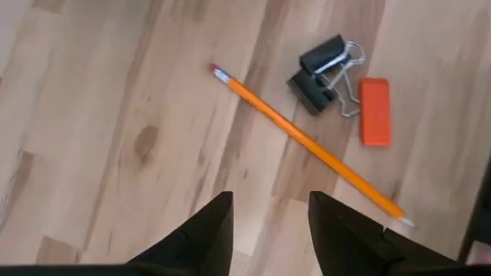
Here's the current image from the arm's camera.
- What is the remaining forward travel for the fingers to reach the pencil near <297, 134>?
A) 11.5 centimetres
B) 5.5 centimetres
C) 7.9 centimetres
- A
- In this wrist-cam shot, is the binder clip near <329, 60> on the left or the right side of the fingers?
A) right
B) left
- A
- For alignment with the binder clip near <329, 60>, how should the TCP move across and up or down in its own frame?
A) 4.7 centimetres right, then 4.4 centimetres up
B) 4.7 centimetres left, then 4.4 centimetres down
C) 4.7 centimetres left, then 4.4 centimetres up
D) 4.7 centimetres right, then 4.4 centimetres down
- A
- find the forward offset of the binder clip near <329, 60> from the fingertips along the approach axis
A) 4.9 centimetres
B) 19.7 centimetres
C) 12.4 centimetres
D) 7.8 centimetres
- C
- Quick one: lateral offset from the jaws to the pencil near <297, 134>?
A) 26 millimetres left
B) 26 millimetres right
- B
